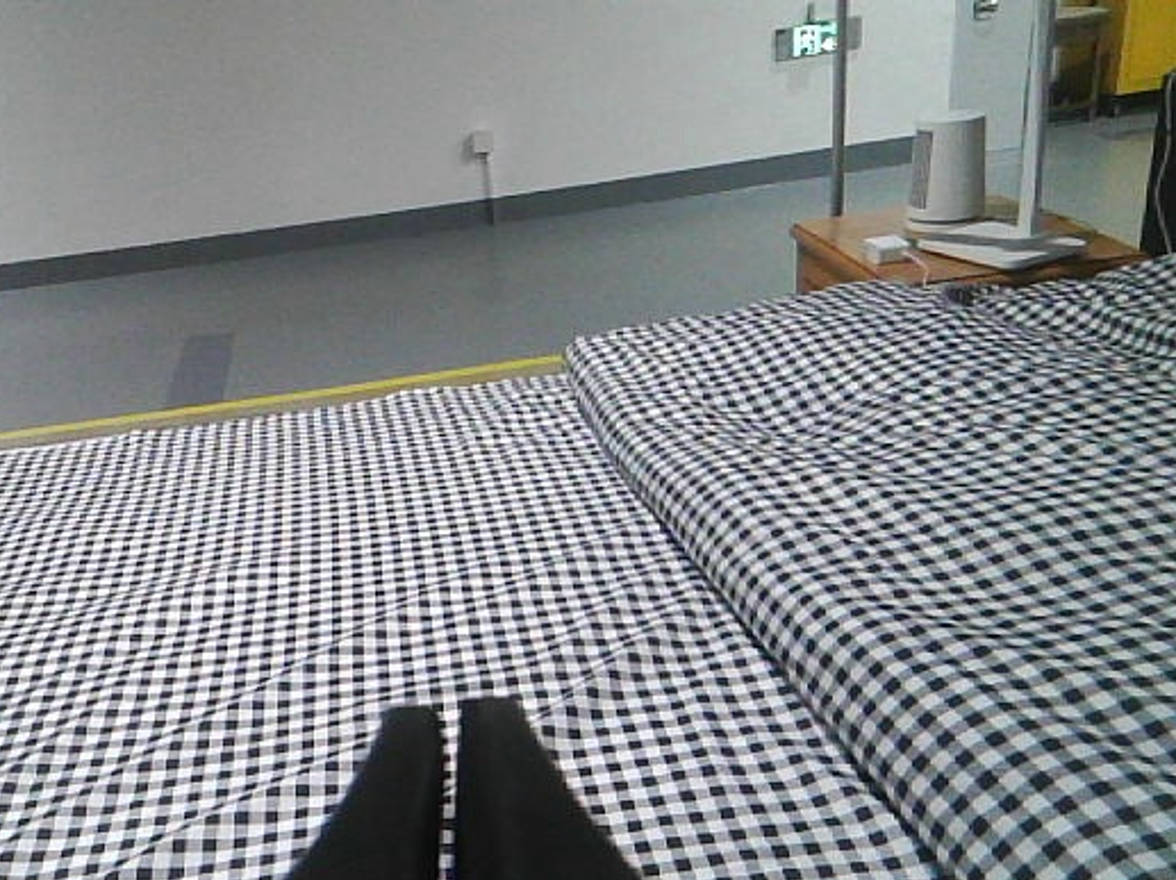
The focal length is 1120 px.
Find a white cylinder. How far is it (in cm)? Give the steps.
Pixel: (947, 171)
Edge pixels: (946, 112), (946, 221)
Size in the image = 221 - 112 = 109 px
Real size ≈ 17.8 cm
Distance from the camera = focal length · real size / size in the image = 1120 · 17.8 / 109 = 182.9 cm
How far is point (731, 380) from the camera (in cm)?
129.8
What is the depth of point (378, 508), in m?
1.231
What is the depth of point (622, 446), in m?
1.237
